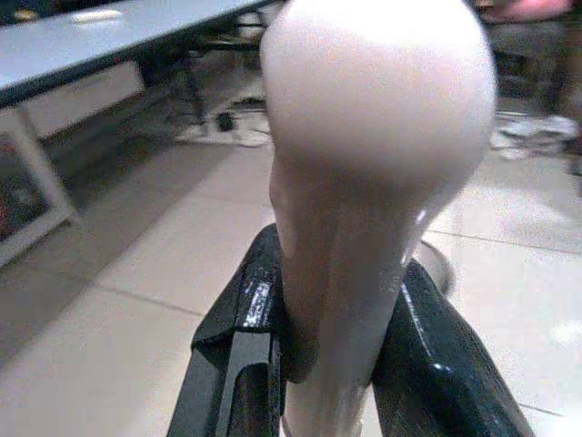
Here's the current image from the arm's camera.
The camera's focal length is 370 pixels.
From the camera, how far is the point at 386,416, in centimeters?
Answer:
6.5 cm
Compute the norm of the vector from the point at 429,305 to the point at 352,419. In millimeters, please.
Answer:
37 mm
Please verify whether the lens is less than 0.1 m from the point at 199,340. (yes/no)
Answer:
yes
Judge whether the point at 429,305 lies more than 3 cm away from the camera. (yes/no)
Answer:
yes
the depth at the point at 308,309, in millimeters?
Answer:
60 mm
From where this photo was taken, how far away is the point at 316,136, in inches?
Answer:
2.2 in
